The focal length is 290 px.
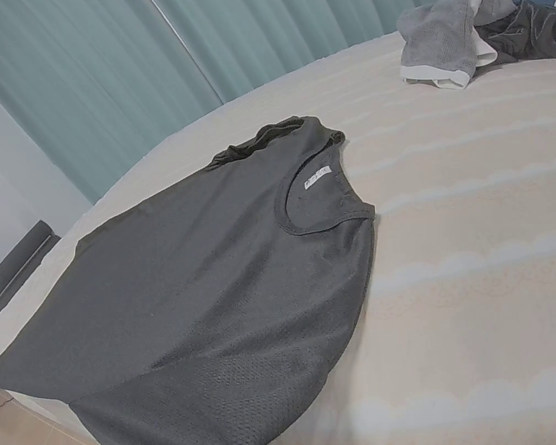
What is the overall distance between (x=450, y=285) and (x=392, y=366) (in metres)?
0.057

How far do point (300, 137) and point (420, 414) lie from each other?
336 mm

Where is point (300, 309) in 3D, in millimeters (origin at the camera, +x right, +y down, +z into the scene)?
(14, 48, 157)

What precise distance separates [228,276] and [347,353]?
112 mm

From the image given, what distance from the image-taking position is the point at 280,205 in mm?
269

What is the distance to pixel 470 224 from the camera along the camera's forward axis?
0.573ft

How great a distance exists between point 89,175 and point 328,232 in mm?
2664

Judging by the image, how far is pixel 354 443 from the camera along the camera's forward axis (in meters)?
0.111

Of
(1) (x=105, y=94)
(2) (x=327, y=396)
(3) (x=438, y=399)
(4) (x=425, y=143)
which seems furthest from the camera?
(1) (x=105, y=94)

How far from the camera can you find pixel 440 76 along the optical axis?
0.385 m

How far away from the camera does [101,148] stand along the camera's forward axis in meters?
2.054

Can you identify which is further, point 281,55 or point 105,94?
point 105,94

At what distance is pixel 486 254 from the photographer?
0.151 meters

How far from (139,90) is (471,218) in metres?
2.051

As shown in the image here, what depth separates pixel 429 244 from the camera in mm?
177

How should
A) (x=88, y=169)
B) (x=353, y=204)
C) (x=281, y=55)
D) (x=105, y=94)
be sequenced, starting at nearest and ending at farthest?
(x=353, y=204) < (x=281, y=55) < (x=105, y=94) < (x=88, y=169)

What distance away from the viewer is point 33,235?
1.842 metres

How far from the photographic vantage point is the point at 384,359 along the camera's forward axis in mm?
129

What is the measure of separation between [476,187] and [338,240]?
0.114 m

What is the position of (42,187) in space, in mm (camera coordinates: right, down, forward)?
(-1979, -431, 2018)

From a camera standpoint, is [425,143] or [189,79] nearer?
[425,143]

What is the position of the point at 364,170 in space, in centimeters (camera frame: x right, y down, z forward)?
(8.4, -5.2, 28.7)
